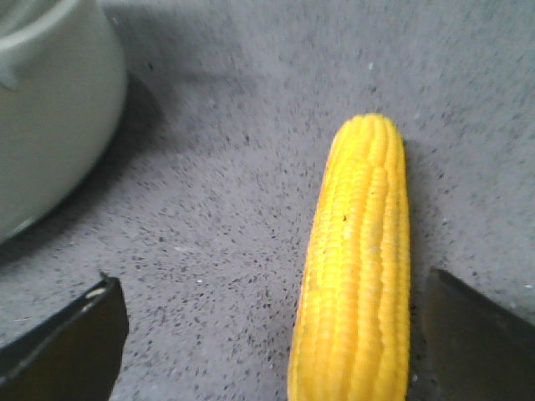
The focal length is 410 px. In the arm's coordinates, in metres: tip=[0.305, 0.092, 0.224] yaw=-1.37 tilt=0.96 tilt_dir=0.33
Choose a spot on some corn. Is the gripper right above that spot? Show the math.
Corn: at (359, 276)
Where the gripper would land: (301, 352)
Gap right in the image ≈ 0.028 m
Gap up in the image ≈ 0.027 m
Image right, in the arm's axes = (cos(yaw), sin(yaw)) = (cos(-1.37), sin(-1.37)) = (0.199, -0.980)
Image up, in the arm's axes = (-sin(yaw), cos(yaw)) = (0.980, 0.199)
Move = gap right · image right + gap up · image up = 0.028 · (0.199, -0.980) + 0.027 · (0.980, 0.199) = (0.032, -0.022) m
Target = tip + move = (0.305, 0.092) + (0.032, -0.022) = (0.337, 0.070) m
Length of the move = √(0.032² + (-0.022)²) = 0.039 m
Lined up (within 0.02 m)? 0.039 ≥ 0.02, so no
